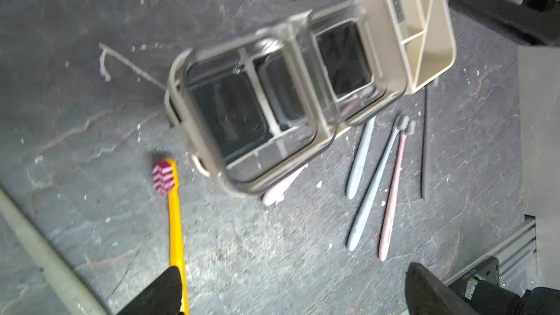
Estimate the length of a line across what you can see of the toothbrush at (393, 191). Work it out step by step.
True span ≈ 18.5 cm
Edge pixels: (379, 259), (409, 121)
Apparent span = sqrt((409 - 379)^2 + (259 - 121)^2) = 141 px
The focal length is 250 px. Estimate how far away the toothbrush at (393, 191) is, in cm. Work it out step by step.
Depth = focal length * true span / apparent span = 250 * 18.5 / 141 = 32.8 cm
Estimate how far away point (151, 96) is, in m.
0.20
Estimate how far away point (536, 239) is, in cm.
61.1
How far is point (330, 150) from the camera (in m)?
0.30
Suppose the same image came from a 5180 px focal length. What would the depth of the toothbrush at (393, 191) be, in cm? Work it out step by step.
Depth = focal length * true span / apparent span = 5180 * 18.5 / 141 = 679.6 cm
